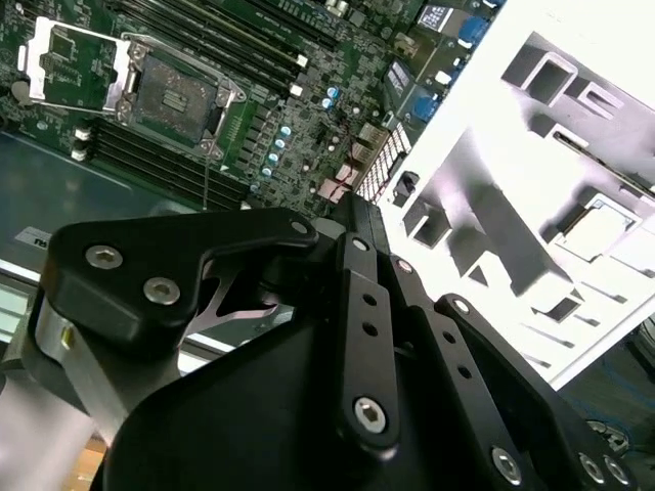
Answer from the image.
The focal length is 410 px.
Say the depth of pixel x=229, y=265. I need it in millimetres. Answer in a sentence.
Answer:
The distance between the camera and pixel x=229, y=265 comes out to 96 millimeters.
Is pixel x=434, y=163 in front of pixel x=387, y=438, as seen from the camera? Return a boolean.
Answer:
false
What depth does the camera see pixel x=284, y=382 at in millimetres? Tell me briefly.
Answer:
The range from the camera to pixel x=284, y=382 is 72 millimeters.
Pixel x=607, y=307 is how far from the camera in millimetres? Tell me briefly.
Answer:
Pixel x=607, y=307 appears at a camera distance of 456 millimeters.
